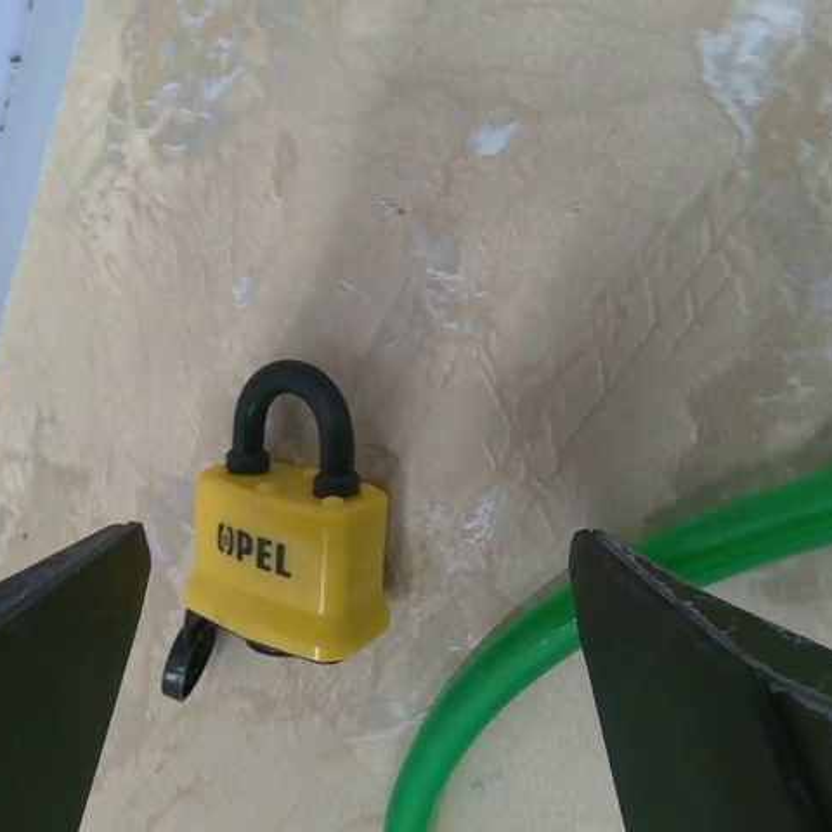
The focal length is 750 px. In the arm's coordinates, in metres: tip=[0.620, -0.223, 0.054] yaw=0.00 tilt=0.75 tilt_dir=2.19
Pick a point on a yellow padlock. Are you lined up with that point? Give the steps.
Yellow padlock: pixel (285, 588)
Where the gripper would land, going straight down: (423, 497)
Offset right in the image ≈ -0.020 m
Offset up in the image ≈ -0.017 m
Image right, in the arm's axes = (cos(yaw), sin(yaw)) = (cos(0.00), sin(0.00)) = (1.000, 0.000)
Image up, in the arm's axes = (-sin(yaw), cos(yaw)) = (0.000, 1.000)
Move = offset right × image right + offset up × image up = -0.020 × (1.000, 0.000) + (-0.017) × (0.000, 1.000) = (-0.020, -0.017) m
Goal = tip + move = (0.620, -0.223) + (-0.020, -0.017) = (0.600, -0.240) m
Distance to move = √((-0.020)² + (-0.017)²) = 0.026 m
Lined up (within 0.02 m)? 0.026 ≥ 0.02, so no
